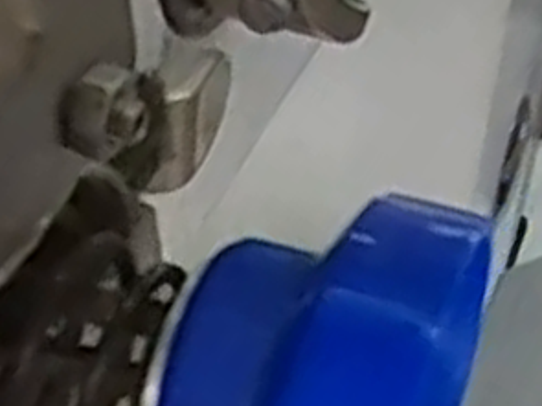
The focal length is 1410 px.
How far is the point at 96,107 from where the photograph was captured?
0.356 ft

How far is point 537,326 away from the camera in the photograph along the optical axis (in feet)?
1.390

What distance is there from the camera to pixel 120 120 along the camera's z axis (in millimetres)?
110

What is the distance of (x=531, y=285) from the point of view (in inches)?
17.09
